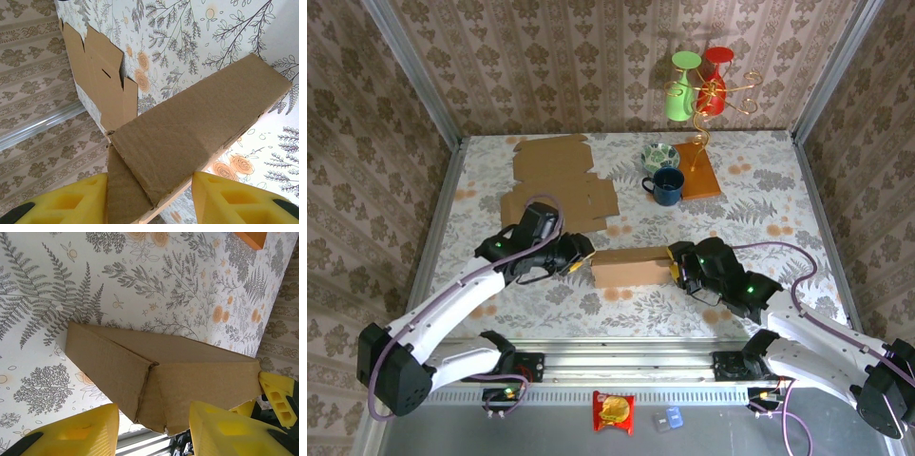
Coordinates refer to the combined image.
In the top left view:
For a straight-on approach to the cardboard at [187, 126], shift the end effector 19 mm to the right and 23 mm up.
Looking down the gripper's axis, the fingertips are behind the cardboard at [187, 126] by 17 mm.
